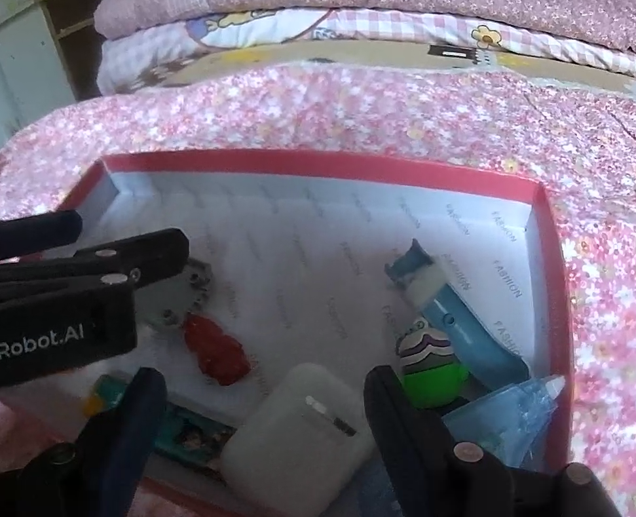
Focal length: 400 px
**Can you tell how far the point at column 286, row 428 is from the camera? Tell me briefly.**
The distance from the camera to the point at column 286, row 428 is 13.1cm.

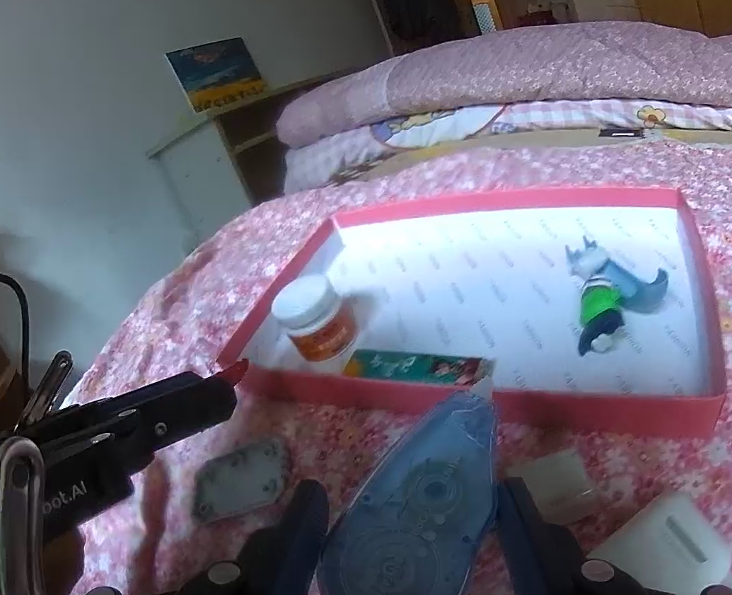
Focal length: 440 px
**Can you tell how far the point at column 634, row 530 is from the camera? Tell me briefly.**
The distance from the camera to the point at column 634, row 530 is 11.1cm.

